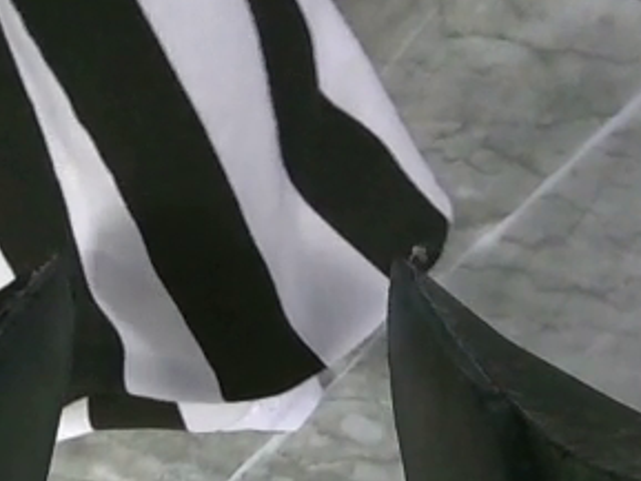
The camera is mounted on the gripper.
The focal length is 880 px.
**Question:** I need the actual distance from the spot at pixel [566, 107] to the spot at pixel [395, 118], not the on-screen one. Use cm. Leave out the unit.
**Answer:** 3.5

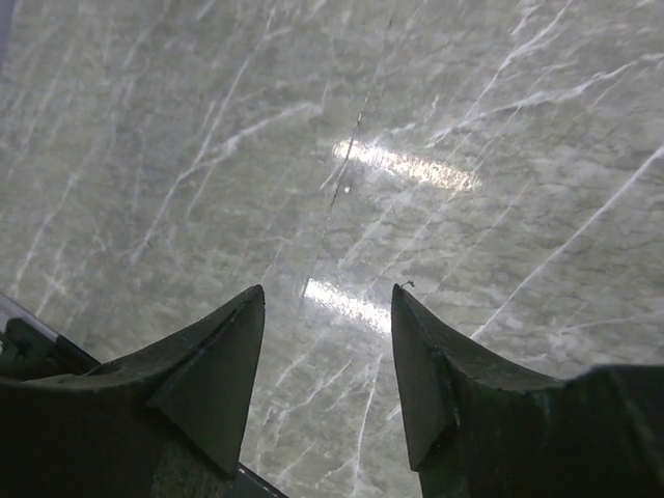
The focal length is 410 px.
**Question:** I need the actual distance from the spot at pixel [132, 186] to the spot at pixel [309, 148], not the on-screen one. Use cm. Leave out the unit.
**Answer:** 20.7

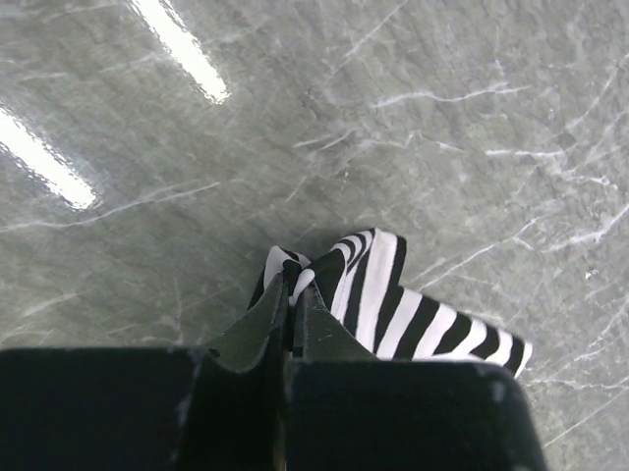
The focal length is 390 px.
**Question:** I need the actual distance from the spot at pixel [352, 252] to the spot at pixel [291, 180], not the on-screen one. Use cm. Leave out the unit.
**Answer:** 5.8

